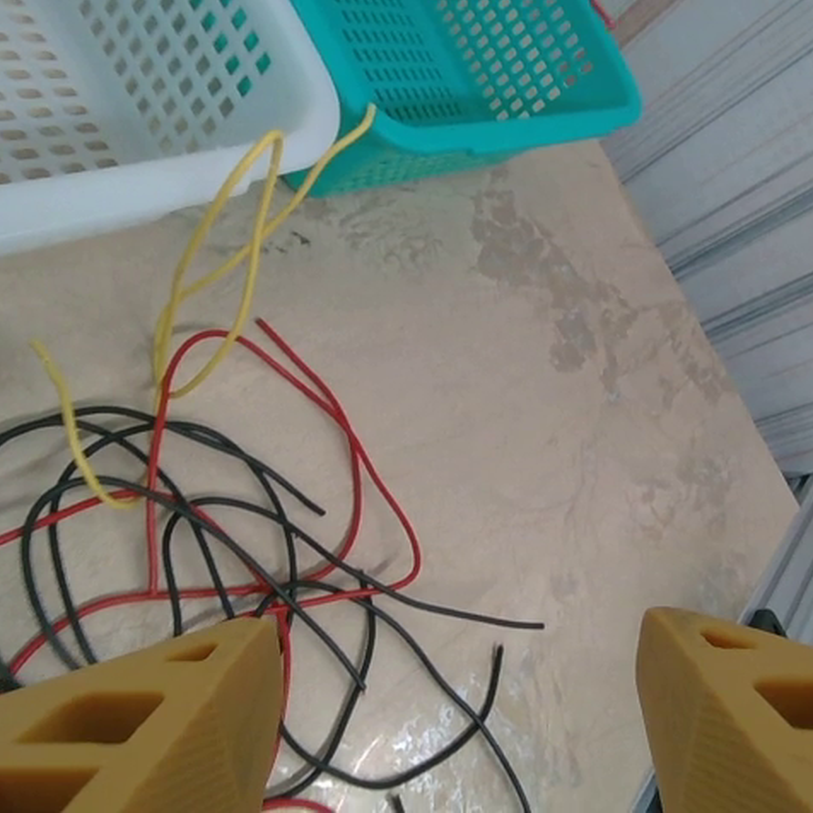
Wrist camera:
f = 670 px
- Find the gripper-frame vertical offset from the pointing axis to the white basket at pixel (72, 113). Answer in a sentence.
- It's 5.7 centimetres up.
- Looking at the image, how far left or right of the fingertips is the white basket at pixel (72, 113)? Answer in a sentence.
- My estimate is 17.5 centimetres left.
